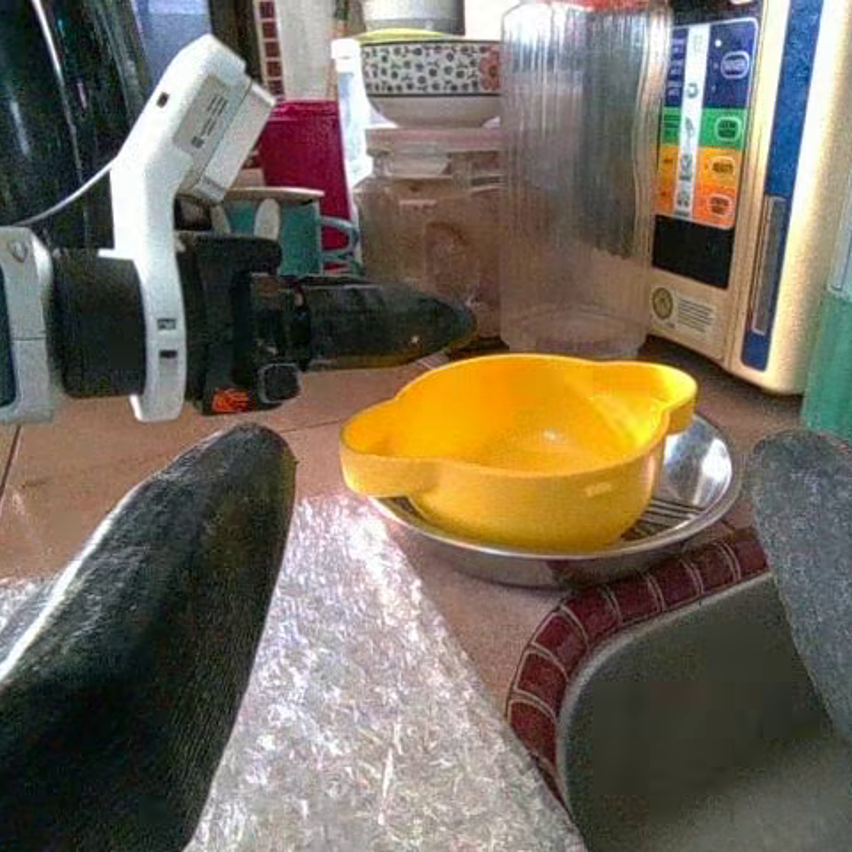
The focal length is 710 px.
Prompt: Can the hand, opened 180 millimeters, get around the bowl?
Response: yes

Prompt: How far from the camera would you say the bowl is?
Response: Looks like 325 millimeters.

